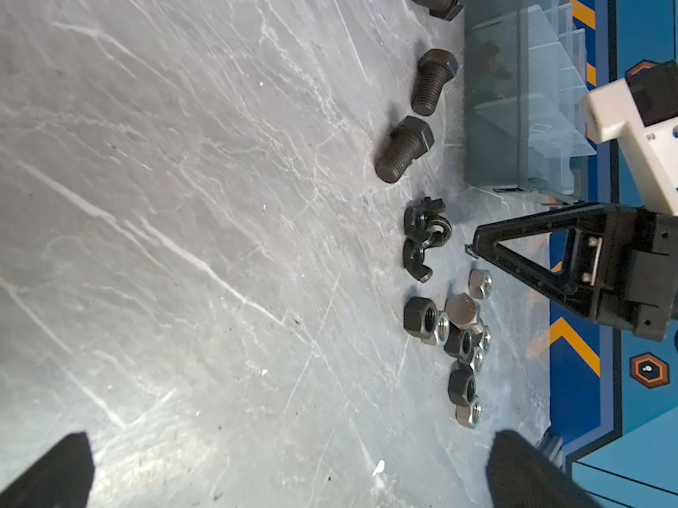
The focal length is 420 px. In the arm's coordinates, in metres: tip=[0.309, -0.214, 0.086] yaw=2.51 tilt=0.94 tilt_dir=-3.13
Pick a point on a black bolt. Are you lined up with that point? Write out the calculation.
Black bolt: pixel (412, 138)
Going straight down, the gripper lands at: (131, 383)
Error right in the image ≈ 0.169 m
Error up in the image ≈ 0.104 m
Image right, in the arm's axes = (cos(yaw), sin(yaw)) = (cos(2.51), sin(2.51)) = (-0.807, 0.590)
Image up, in the arm's axes = (-sin(yaw), cos(yaw)) = (-0.590, -0.807)
Move = error right × image right + error up × image up = 0.169 × (-0.807, 0.590) + 0.104 × (-0.590, -0.807) = (-0.198, 0.016) m
Target = tip + move = (0.309, -0.214) + (-0.198, 0.016) = (0.111, -0.198) m
Distance to move = √((-0.198)² + 0.016²) = 0.199 m
Lined up (within 0.02 m)? 0.199 ≥ 0.02, so no
